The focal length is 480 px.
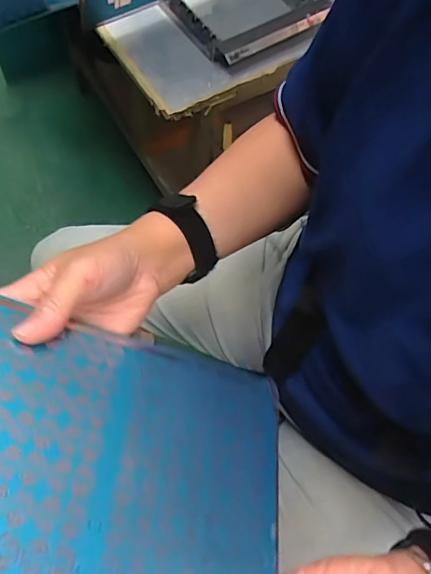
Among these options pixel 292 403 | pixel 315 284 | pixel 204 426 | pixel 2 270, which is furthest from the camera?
pixel 2 270

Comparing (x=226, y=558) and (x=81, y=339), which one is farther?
(x=81, y=339)

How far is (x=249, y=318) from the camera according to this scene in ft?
1.932

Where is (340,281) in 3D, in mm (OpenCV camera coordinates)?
(81, -3, 317)

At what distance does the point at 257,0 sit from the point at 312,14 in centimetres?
10.1

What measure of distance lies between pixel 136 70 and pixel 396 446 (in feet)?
1.802

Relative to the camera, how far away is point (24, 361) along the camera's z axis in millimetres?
282

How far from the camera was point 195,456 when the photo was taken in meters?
0.287

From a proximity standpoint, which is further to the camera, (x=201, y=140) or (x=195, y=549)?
(x=201, y=140)

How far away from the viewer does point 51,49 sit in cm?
113.9

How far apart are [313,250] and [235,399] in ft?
0.387

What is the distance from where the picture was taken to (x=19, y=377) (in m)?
0.275

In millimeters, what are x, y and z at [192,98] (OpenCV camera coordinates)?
(-30, -248, 639)

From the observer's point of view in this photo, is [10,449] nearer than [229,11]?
Yes

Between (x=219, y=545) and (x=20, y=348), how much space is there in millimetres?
160

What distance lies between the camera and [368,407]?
0.351 metres

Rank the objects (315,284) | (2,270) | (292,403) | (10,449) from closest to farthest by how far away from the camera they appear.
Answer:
(10,449) < (315,284) < (292,403) < (2,270)

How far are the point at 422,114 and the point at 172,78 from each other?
49.0 cm

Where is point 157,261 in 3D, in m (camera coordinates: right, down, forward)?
(-0.043, -0.019, 0.358)

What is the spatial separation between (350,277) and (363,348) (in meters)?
0.050

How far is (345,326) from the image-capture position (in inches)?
13.09

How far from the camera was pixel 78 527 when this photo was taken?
243 mm

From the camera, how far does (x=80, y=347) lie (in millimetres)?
303
